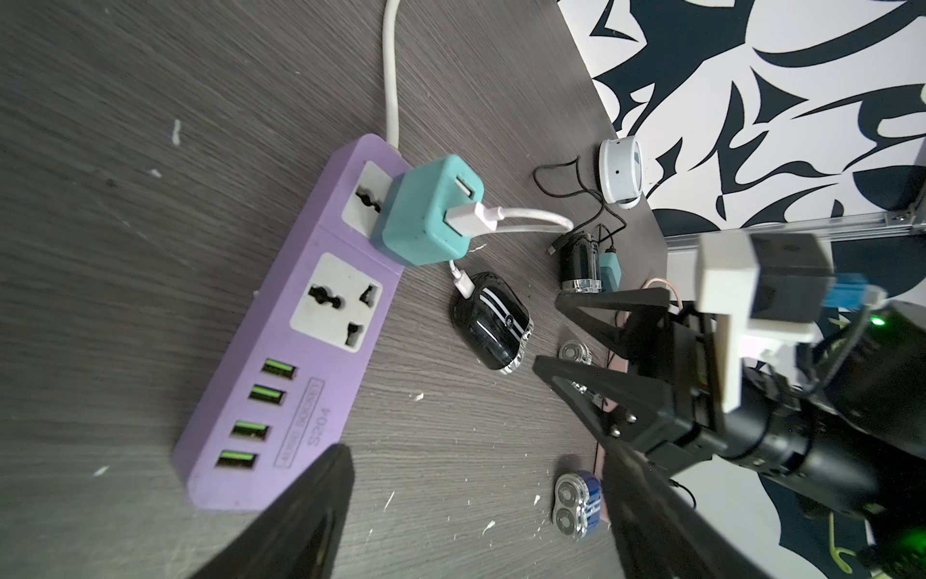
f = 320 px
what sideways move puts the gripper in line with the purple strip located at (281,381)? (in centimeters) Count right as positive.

-7.4

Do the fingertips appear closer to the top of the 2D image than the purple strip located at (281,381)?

no

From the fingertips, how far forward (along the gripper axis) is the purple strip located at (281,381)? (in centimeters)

3.3

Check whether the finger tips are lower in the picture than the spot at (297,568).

no

